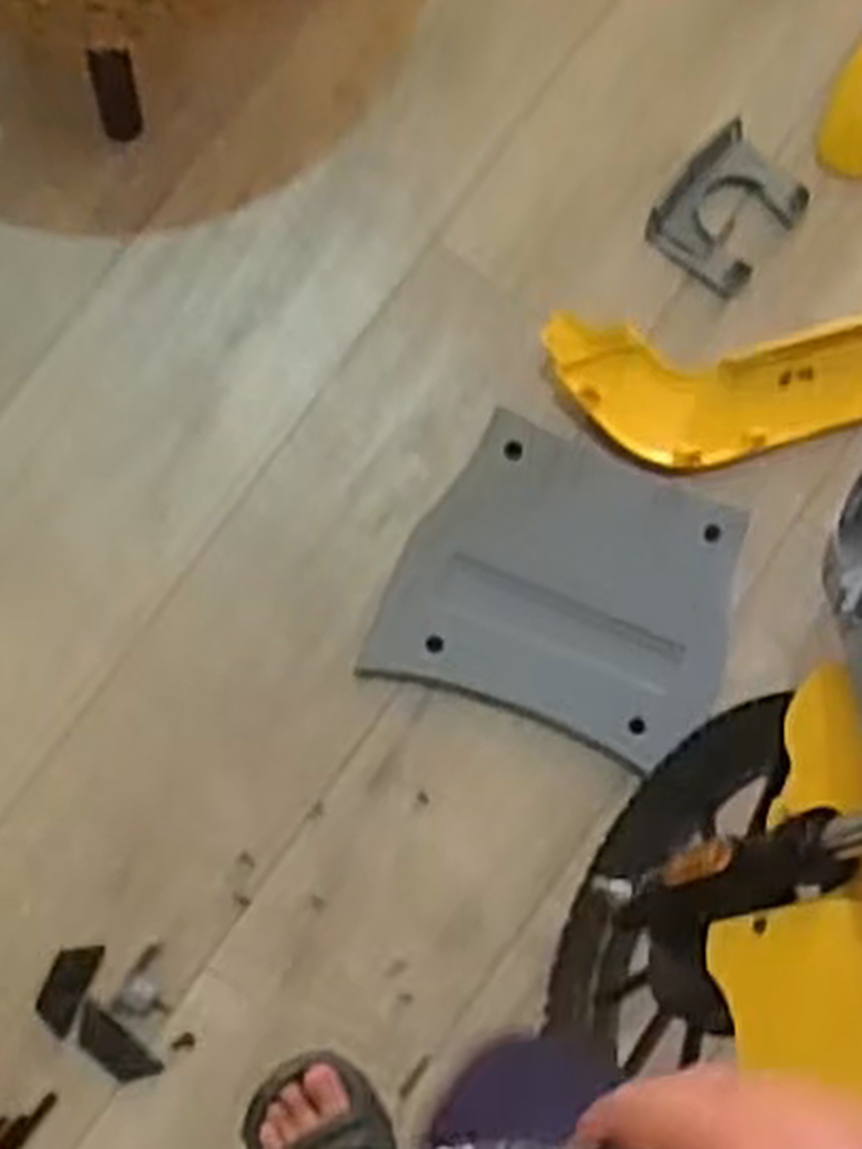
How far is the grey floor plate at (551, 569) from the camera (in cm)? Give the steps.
Endpoints: (403, 546), (725, 671)
Physical size ≈ 29.9 cm
Apparent size = sqrt((725 - 403)^2 + (671 - 546)^2) = 345 px
Focal length ≈ 1530 px
Depth = focal length * physical size / apparent size = 1530 * 29.9 / 345 = 132.6 cm
